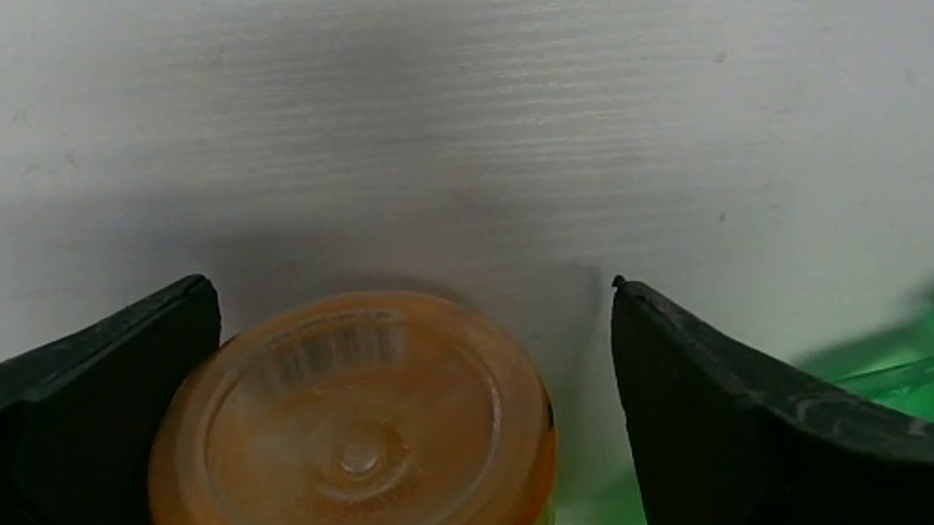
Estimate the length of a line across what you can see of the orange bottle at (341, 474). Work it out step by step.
Physical size ≈ 6.0 cm
Endpoints: (150, 474), (554, 474)
Size in pixels = 554 - 150 = 404 px
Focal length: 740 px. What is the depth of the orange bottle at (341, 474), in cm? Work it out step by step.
Distance = focal length * physical size / size in pixels = 740 * 6.0 / 404 = 11.0 cm
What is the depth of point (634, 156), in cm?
15.2
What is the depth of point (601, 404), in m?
0.171
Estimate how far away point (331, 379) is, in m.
0.120
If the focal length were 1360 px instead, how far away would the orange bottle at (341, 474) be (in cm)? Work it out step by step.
Distance = focal length * physical size / size in pixels = 1360 * 6.0 / 404 = 20.2 cm
